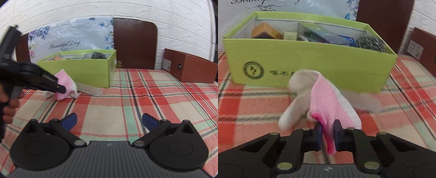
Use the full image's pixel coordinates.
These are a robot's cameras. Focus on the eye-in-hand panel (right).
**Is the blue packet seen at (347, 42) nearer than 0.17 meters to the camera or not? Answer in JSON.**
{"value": false}

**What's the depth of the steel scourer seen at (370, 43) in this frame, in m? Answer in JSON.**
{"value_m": 0.229}

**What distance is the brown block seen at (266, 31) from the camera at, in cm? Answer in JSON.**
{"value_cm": 22.9}

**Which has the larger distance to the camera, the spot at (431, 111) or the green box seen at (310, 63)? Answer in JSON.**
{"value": "spot at (431, 111)"}

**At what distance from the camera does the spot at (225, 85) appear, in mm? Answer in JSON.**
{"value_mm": 218}

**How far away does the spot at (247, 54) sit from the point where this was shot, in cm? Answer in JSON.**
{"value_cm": 19.2}

